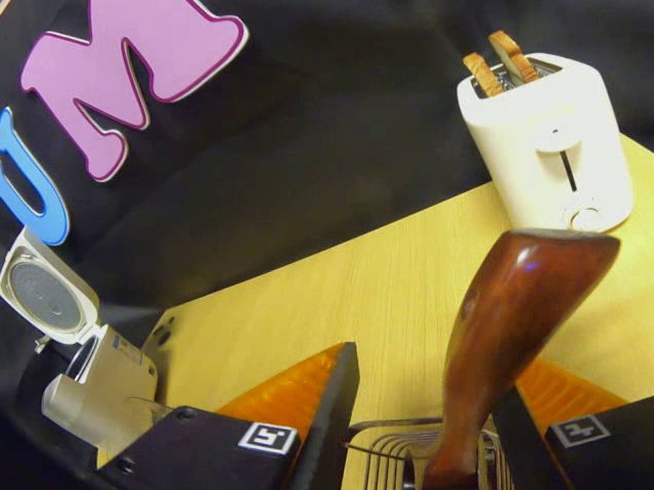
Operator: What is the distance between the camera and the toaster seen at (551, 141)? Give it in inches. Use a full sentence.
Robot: From where the picture was taken, the toaster seen at (551, 141) is about 7.3 inches away.
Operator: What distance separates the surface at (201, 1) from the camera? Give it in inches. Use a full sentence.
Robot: In this image, the depth of the surface at (201, 1) is roughly 10.2 inches.
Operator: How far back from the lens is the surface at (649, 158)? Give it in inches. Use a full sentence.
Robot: Judging by eye, the surface at (649, 158) is 8.8 inches from the camera.
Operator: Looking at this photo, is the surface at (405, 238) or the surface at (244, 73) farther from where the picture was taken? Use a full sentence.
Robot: Depth comparison of the surface at (405, 238) and the surface at (244, 73): the farther is the surface at (405, 238).
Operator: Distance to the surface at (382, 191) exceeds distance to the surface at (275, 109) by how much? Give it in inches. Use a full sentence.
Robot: The distance from the camera to the surface at (382, 191) minus the distance to the surface at (275, 109) comes out to 3.9 inches.
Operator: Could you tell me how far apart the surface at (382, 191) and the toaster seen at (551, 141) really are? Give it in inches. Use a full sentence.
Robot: The real-world distance between the surface at (382, 191) and the toaster seen at (551, 141) is approximately 12.0 inches.
